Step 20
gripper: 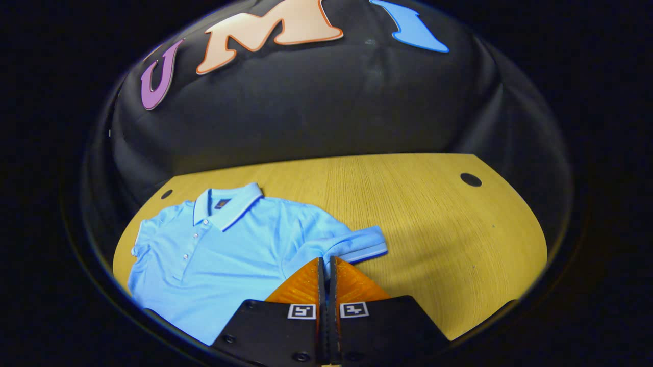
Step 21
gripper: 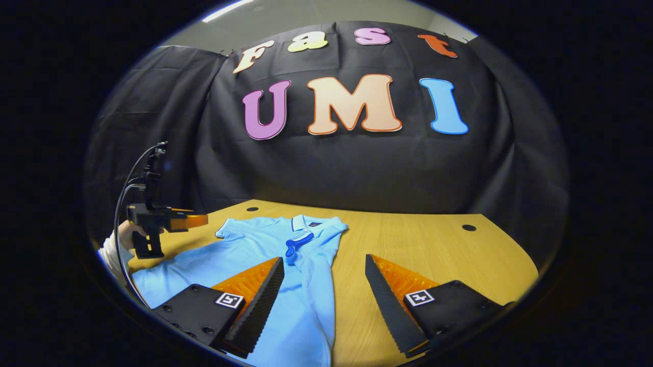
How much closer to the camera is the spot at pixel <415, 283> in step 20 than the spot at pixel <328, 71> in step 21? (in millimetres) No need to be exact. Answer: 413 mm
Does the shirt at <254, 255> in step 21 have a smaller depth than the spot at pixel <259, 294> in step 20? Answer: no
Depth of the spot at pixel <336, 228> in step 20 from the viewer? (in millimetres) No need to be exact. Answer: about 213 mm
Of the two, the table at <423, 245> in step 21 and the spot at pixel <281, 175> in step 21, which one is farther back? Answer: the spot at pixel <281, 175> in step 21
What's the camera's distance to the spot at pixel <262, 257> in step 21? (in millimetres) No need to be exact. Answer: about 314 mm
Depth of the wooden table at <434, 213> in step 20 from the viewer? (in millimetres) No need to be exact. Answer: about 213 mm
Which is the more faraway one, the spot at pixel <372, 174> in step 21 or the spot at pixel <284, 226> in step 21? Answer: the spot at pixel <372, 174> in step 21
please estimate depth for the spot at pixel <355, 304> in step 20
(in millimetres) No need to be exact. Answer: about 63 mm
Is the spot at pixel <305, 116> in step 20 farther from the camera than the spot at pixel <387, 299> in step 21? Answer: yes
